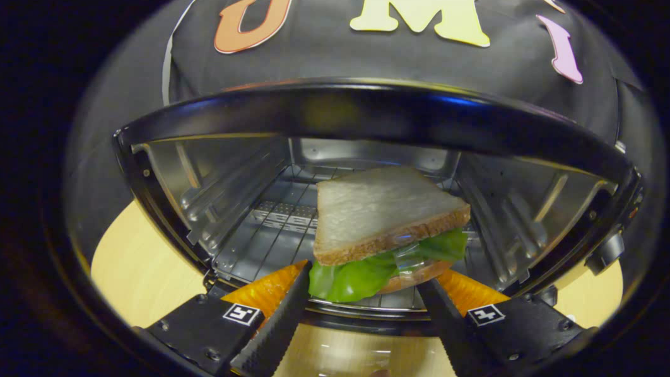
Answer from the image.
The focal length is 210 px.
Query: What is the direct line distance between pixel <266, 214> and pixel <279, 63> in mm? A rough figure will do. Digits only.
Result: 443
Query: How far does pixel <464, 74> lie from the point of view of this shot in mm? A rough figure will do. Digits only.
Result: 321
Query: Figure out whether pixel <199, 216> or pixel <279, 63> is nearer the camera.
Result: pixel <199, 216>
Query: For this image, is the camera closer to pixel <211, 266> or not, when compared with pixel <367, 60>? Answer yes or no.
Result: yes
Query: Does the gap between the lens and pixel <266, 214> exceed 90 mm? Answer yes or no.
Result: yes
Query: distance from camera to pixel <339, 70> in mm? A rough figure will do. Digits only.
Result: 398
